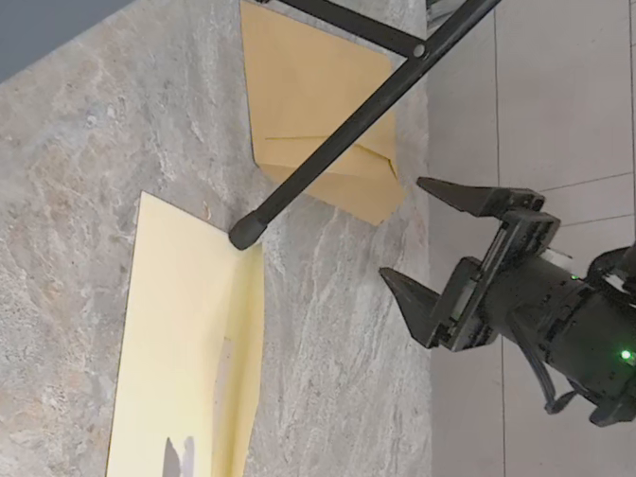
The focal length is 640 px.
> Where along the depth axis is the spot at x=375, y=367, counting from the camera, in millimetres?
604 millimetres
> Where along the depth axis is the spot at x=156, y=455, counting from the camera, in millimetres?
372 millimetres
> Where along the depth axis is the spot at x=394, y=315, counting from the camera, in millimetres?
644 millimetres
